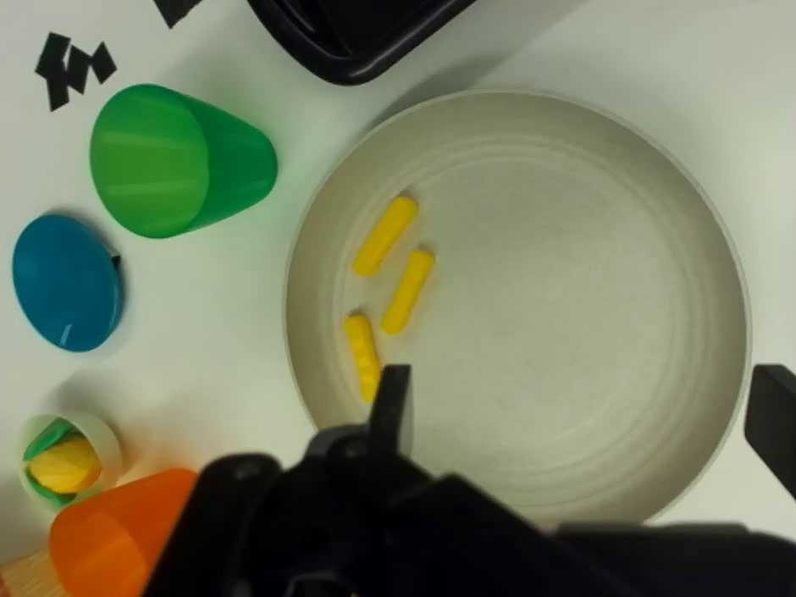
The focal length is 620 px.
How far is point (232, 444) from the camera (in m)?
0.434
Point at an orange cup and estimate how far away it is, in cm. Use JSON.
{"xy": [111, 542], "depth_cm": 38.6}
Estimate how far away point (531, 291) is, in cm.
34.4
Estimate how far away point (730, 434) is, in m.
0.303
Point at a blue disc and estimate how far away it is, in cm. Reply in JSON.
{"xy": [67, 284], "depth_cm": 44.0}
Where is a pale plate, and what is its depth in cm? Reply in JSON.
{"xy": [555, 280], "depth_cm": 33.9}
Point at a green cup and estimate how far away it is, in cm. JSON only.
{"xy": [239, 170], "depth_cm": 33.5}
